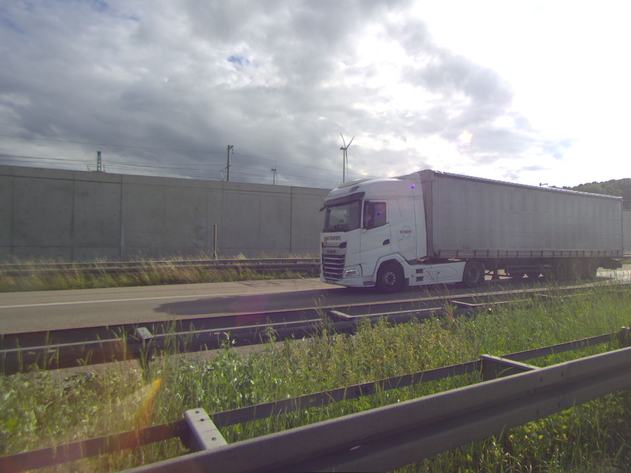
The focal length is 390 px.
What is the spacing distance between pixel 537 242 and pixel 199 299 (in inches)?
548

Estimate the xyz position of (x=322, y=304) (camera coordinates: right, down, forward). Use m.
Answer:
(0.19, 1.61, 9.47)

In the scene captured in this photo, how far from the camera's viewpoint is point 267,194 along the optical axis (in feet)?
84.3

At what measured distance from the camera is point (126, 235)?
22.1 m

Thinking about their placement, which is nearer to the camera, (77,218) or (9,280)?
(9,280)

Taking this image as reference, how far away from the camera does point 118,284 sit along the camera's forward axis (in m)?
15.7

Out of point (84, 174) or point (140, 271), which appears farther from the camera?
point (84, 174)

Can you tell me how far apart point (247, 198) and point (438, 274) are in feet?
49.0

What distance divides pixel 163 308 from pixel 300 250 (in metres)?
12.8

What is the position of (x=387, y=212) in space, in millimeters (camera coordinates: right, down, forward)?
(2886, -909, 15371)

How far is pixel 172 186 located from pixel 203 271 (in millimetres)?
7493

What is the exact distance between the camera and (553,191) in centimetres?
1676

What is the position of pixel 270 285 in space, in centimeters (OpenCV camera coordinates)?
(-161, 173, 1418)

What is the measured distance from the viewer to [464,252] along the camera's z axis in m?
14.0

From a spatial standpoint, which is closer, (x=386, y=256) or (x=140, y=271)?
(x=386, y=256)

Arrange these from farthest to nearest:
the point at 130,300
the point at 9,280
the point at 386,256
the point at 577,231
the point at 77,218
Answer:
the point at 77,218 → the point at 577,231 → the point at 9,280 → the point at 386,256 → the point at 130,300

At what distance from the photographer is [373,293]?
1164cm

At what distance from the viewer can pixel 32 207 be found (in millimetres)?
20210

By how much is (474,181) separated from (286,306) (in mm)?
9146

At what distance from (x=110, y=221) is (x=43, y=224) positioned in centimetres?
289

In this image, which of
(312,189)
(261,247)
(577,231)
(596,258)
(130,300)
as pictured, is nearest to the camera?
(130,300)

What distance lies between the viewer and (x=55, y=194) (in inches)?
813

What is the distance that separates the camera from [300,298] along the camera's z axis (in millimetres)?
10838
